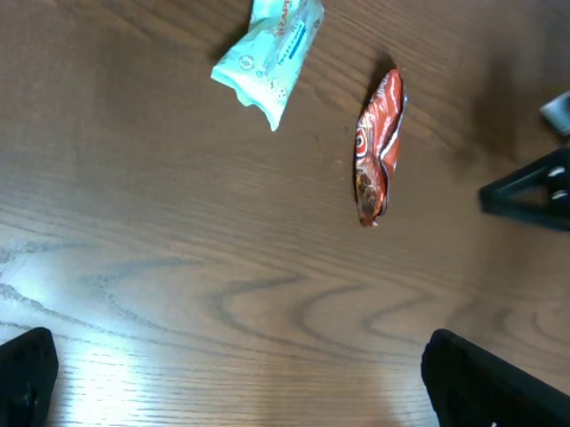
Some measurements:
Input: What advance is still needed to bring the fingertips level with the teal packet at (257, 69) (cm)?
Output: Roughly 28.5 centimeters.
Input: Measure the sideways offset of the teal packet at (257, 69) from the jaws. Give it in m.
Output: Approximately 0.017 meters right.
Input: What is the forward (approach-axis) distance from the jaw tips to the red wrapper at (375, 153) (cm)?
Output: Something like 33.0 centimeters.
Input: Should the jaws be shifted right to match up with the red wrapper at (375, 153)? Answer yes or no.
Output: yes
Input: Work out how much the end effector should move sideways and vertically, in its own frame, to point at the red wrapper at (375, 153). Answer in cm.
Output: It's 14.8 centimeters right and 5.1 centimeters down.
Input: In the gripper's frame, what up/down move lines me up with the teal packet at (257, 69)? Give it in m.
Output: Go 0.038 meters up.
